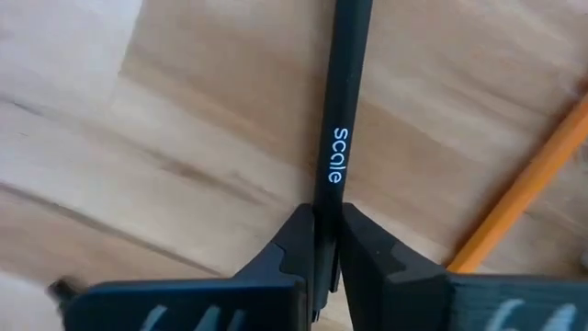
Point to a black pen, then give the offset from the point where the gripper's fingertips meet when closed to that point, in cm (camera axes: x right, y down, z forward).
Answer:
[344, 119], offset (0.3, -3.2, -2.0)

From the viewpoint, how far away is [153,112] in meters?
0.096

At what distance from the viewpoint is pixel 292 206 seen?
0.361 ft

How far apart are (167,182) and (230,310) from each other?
0.080 metres

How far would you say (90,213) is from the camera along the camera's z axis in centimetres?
11.0

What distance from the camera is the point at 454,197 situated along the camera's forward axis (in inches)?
4.30

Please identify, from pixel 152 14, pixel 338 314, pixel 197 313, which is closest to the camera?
pixel 197 313

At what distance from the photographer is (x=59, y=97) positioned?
0.309 ft

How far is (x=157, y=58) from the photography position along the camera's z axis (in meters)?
0.090

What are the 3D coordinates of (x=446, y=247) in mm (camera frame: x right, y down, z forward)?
(59, 32, 118)

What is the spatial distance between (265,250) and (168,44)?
0.067 meters

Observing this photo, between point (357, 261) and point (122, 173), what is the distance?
0.278 feet

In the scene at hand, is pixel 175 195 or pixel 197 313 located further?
pixel 175 195

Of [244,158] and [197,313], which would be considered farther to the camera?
[244,158]

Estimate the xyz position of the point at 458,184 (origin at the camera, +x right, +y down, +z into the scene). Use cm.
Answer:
(5.8, 0.6, 10.7)

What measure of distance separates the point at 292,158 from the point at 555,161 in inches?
3.44

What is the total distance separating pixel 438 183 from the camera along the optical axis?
0.107 meters

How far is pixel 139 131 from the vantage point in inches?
3.89
